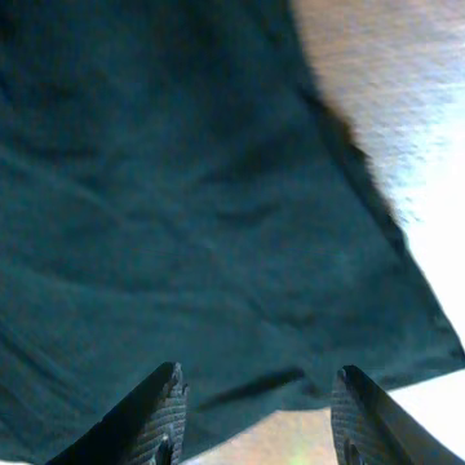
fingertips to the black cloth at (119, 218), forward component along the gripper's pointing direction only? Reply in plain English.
For the fingertips to be even with the black cloth at (119, 218), the arm must advance 8.1 cm.
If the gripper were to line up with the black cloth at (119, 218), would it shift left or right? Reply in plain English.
Horizontally, the black cloth at (119, 218) is offset from the gripper to the left.
